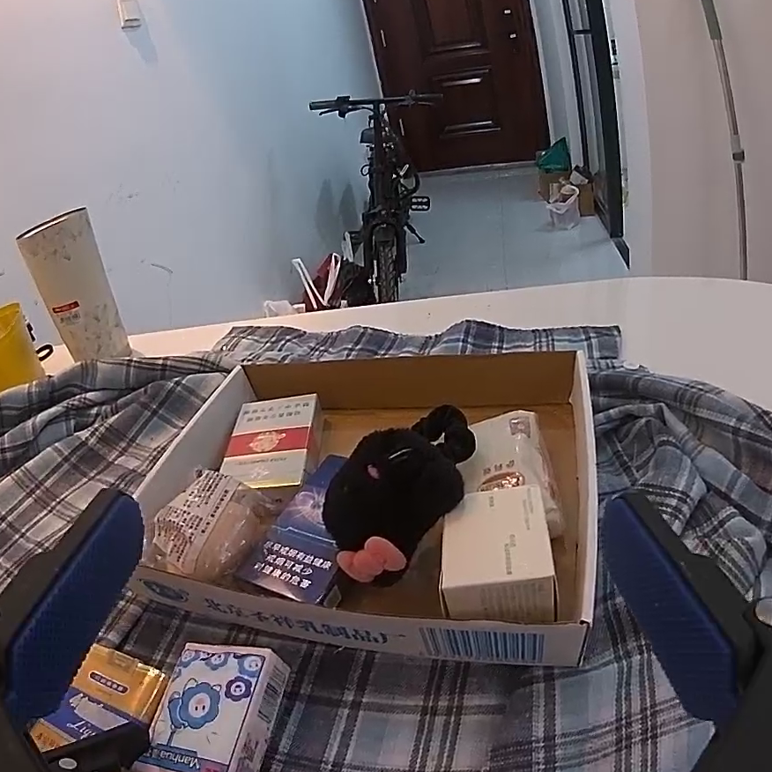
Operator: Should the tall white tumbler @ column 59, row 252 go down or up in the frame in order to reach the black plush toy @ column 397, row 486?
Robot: down
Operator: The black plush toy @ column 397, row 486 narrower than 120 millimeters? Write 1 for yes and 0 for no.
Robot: 1
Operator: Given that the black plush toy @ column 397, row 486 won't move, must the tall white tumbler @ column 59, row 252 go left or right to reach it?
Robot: right
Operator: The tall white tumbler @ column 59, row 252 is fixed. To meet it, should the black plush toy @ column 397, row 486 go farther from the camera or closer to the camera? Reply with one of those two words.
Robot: farther
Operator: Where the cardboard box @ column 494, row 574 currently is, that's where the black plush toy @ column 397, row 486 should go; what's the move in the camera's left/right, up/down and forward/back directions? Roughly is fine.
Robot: 34 millimeters right, 24 millimeters down and 38 millimeters back
